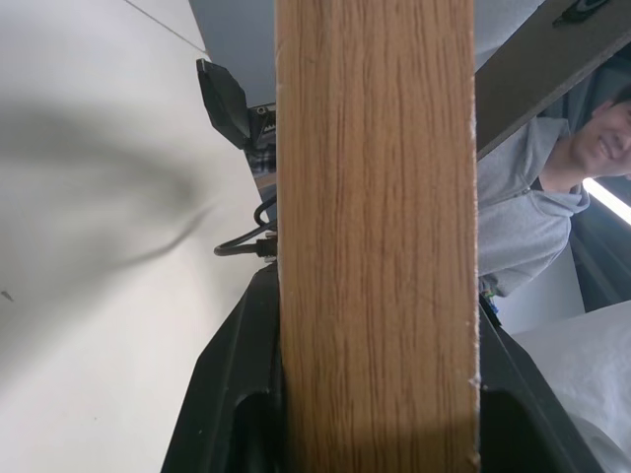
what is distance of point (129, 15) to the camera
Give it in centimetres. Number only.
41.3
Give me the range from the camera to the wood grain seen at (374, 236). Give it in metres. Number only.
0.059
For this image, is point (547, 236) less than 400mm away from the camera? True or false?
false
